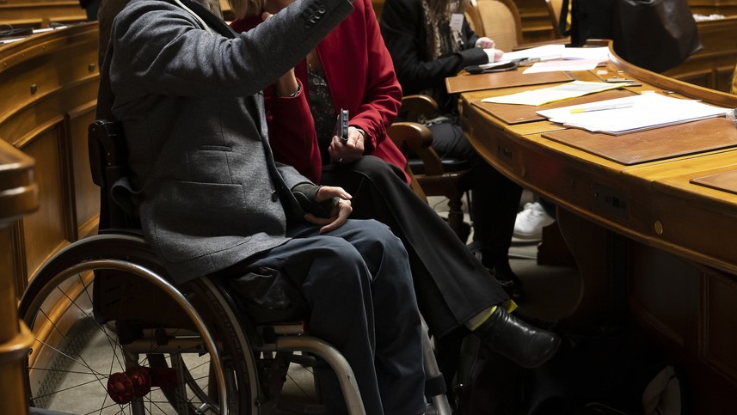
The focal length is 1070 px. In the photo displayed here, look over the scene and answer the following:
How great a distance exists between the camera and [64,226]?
3101 mm

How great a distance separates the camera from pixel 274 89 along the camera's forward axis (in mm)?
2227

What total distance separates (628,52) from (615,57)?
401 mm

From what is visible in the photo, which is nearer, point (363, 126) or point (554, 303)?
point (363, 126)

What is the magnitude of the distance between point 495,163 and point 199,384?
0.87m

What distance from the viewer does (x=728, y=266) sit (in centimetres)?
159

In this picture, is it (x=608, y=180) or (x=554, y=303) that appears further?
(x=554, y=303)

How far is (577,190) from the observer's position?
2012 mm

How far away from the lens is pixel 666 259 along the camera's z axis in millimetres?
2501

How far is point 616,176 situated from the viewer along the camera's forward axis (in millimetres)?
1835

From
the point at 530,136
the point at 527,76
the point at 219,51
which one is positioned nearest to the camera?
the point at 219,51

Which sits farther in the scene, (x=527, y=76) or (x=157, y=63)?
(x=527, y=76)

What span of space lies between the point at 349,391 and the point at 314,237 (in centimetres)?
28

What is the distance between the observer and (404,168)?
2572 millimetres

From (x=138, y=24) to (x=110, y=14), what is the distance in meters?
0.84

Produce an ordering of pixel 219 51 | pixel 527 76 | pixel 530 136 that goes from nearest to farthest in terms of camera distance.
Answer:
pixel 219 51 < pixel 530 136 < pixel 527 76

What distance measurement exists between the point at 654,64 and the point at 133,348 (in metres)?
2.34

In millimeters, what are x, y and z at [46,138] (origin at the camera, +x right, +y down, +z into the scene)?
(-889, -192, 2992)

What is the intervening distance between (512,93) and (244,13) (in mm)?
905

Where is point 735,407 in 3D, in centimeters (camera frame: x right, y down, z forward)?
(76, 41, 219)

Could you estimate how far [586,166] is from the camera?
6.34 ft

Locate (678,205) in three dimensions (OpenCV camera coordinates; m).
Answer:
(0.49, 0.00, 1.68)

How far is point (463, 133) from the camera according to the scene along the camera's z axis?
130 inches
